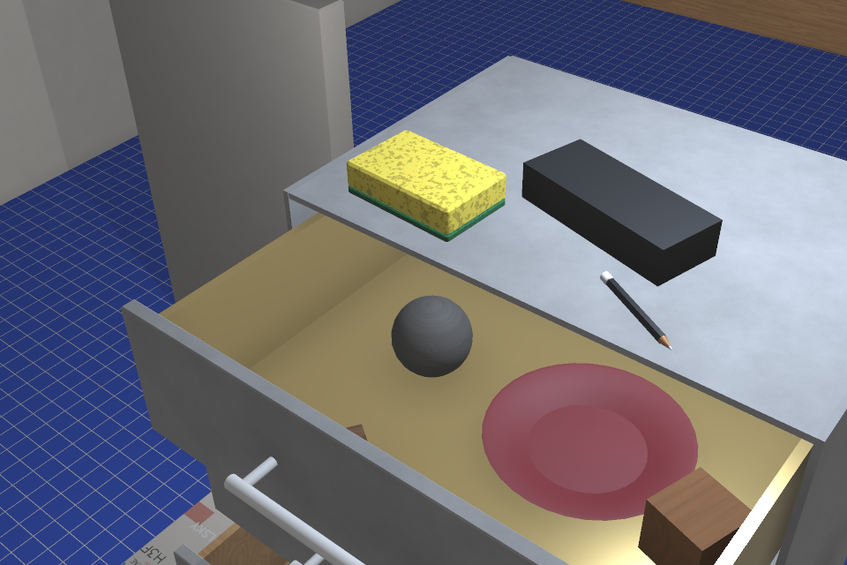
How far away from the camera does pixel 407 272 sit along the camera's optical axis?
0.939 meters

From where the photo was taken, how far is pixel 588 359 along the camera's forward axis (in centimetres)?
83.8

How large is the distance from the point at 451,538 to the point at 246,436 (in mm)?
180

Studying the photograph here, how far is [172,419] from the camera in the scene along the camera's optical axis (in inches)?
29.55

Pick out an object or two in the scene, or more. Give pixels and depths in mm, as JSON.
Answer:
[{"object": "pencil", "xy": [635, 309], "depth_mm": 674}, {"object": "ball", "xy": [431, 336], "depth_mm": 781}]

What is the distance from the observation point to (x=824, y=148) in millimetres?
3512

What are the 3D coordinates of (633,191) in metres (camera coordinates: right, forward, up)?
(0.156, 0.744, 0.068)

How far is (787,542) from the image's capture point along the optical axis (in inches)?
25.33

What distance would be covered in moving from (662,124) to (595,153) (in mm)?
132

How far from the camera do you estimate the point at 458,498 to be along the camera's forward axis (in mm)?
566

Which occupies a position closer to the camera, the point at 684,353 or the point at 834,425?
the point at 834,425

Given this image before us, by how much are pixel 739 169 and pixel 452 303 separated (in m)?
0.264

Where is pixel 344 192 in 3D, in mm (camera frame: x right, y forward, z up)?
(-64, 809, 73)

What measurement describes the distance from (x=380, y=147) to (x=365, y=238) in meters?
0.116

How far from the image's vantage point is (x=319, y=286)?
871mm

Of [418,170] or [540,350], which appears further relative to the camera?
[540,350]

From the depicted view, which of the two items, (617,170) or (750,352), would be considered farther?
(617,170)

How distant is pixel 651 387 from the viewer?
2.579 ft
